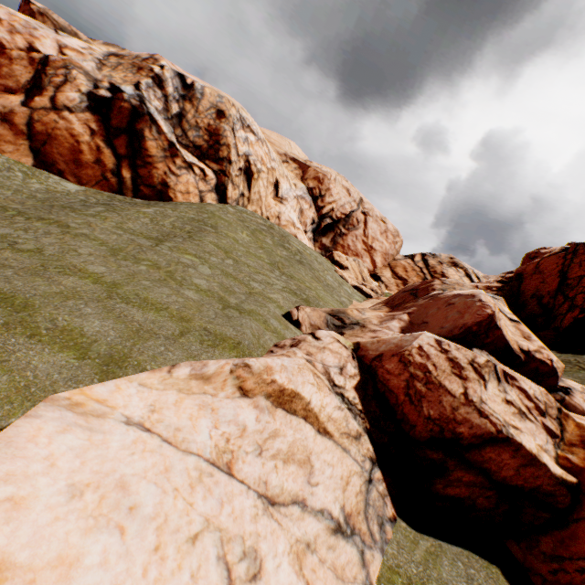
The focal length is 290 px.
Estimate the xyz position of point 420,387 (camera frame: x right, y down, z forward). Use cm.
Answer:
(407, 302, 933)

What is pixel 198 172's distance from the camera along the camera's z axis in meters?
29.2

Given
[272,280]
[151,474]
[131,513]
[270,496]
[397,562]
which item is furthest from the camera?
[272,280]

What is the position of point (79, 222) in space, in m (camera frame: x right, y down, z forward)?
(-11.69, -3.85, 16.09)

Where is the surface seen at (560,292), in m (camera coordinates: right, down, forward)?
(25.28, 0.04, 27.56)

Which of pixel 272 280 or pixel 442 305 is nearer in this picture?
pixel 442 305

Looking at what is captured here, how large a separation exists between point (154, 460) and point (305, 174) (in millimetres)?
52157

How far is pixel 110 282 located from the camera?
11.1 meters

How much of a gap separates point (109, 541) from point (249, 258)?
59.4ft

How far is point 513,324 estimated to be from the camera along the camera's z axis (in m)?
13.6

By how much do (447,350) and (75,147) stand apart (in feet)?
101

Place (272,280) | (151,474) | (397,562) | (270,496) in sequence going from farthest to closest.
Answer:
(272,280)
(397,562)
(270,496)
(151,474)

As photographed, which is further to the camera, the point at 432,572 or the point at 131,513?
the point at 432,572

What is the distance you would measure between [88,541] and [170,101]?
3465 centimetres

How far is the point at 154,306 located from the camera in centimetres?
1056

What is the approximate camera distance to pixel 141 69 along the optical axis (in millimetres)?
27328

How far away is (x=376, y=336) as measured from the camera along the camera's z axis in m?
13.1

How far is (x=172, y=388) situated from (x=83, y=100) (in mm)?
29002

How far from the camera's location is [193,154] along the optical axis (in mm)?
30062

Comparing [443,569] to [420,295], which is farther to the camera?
[420,295]

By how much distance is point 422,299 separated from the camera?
1597 centimetres

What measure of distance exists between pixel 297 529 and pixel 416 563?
133 inches

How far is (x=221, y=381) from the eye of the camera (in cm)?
759
